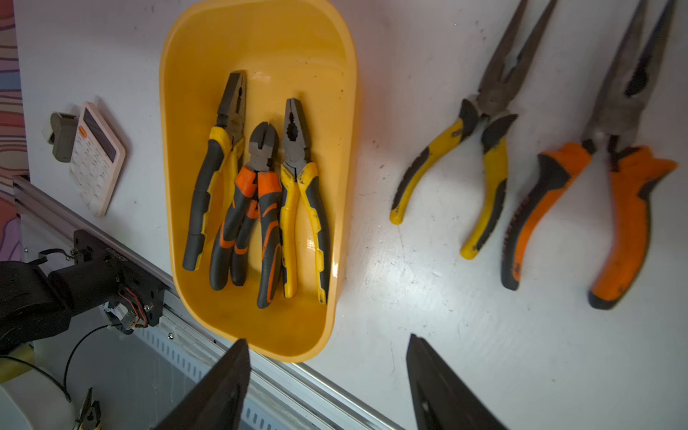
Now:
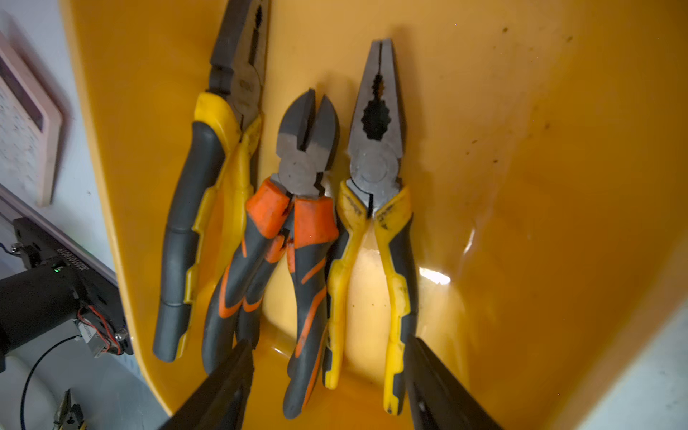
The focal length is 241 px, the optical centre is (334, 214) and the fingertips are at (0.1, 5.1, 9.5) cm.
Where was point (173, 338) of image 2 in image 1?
[194, 255]
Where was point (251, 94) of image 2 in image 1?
[237, 127]
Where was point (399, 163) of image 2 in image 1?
[304, 150]
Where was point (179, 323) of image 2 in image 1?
[198, 246]
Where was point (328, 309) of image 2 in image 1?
[281, 238]
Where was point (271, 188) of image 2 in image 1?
[247, 168]
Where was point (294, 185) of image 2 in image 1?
[257, 166]
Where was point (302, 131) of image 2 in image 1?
[260, 140]
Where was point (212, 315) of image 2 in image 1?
[216, 246]
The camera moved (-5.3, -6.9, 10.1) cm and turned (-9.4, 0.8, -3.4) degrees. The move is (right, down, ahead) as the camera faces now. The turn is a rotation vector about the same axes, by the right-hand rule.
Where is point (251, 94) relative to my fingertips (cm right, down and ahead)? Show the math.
In image 1: (237, 127)
Lens distortion: small, but non-square pixels can throw off triangulation
Depth by eye ≈ 12.1 cm
Right of the camera ≈ -4.2 cm
Down from the camera ≈ -5.6 cm
Offset = (right, down, depth) − fingertips = (-4.2, -5.6, 12.1) − (0.1, 5.1, 9.5) = (-4.3, -10.7, 2.6) cm
Between the fingers? no
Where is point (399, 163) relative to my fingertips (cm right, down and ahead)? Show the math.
In image 1: (304, 150)
Lens distortion: small
With the camera's turn undone = (304, 150) rotated by (9.4, -0.8, 3.4) degrees = (304, 103)
Disparity in x = 304 − 399 = -95 px
Pixels from centre = 304 − 334 = -30 px
Depth = (focal length × move right − pixels from centre × move ahead) / disparity = (241 × (-5.3) − (-30) × 10.1) / (-95) = (-1277.3 − (-303)) / (-95) = -974.3 / (-95) = 10.3 cm
Right of the camera ≈ 2.7 cm
Down from the camera ≈ -2.0 cm
Offset = (right, down, depth) − fingertips = (2.7, -2.0, 10.3) − (0.1, 5.1, 9.5) = (2.6, -7.1, 0.8) cm
Between the fingers? no
